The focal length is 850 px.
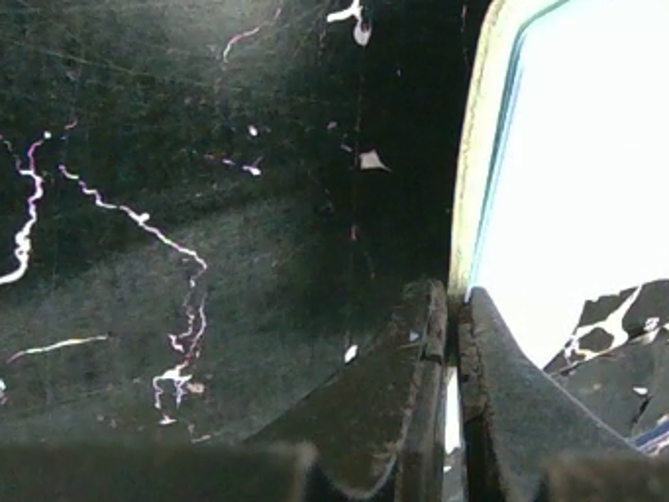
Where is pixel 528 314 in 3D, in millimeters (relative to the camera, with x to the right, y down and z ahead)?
(44, 14, 188)

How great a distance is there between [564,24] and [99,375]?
0.11 metres

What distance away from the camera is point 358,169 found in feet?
0.57

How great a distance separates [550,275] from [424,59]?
0.06m

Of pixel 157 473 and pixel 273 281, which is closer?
pixel 157 473

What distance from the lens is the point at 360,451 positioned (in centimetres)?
7.7

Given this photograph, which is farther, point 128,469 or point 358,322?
point 358,322

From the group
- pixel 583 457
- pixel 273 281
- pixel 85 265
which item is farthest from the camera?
pixel 273 281

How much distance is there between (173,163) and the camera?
154 millimetres

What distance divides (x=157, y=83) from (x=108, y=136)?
0.039 ft

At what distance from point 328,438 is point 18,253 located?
0.09 meters

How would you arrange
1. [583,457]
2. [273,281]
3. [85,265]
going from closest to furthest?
[583,457] → [85,265] → [273,281]

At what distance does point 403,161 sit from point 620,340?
0.13 meters

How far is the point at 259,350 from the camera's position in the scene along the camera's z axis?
0.19 m

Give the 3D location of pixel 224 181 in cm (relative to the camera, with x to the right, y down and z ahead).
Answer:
(-1.9, -1.3, 16.1)

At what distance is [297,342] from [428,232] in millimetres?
39

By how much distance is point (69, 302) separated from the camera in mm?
162

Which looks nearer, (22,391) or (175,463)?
(175,463)

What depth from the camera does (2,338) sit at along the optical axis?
0.528 feet

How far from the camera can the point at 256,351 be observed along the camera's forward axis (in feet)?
0.63

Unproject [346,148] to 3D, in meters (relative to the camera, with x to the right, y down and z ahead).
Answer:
(0.003, -0.020, 0.168)

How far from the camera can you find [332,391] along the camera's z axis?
9.6 cm

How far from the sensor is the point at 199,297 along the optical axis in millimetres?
175
